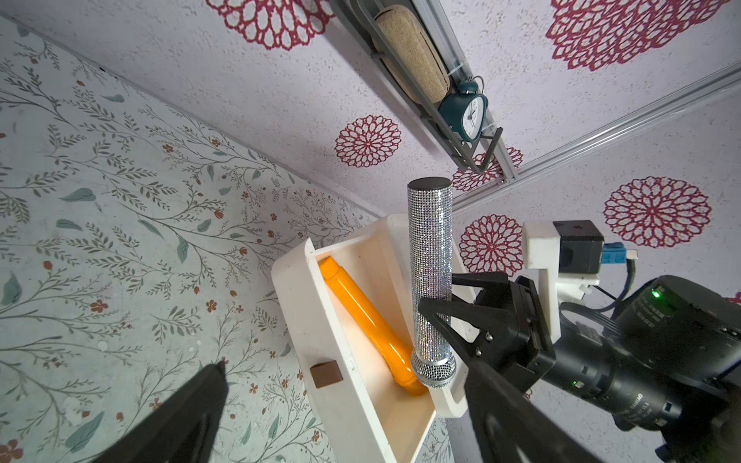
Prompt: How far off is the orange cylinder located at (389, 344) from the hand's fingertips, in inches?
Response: 11.9 inches

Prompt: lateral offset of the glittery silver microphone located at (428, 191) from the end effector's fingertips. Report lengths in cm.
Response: 6.7 centimeters right

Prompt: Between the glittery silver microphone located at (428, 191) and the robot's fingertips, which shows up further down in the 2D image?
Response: the robot's fingertips

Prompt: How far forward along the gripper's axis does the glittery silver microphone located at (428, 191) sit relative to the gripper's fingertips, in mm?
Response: 155 millimeters

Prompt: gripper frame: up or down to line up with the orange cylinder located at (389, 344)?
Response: down

